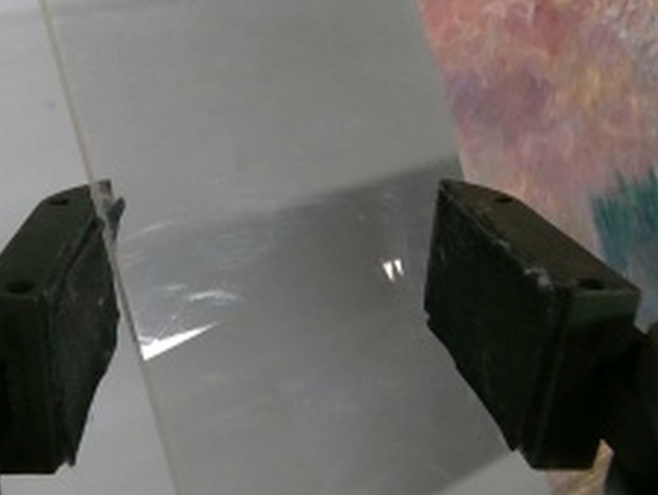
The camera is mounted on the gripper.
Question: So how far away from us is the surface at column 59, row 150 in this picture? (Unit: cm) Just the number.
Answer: 18.8

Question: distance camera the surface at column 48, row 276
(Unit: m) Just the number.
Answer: 0.074

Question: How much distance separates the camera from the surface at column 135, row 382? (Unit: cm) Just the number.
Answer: 17.9

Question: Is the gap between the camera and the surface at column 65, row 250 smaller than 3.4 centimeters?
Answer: nope

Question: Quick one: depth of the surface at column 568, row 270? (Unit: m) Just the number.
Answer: 0.086

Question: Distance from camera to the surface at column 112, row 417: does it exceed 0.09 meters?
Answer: yep

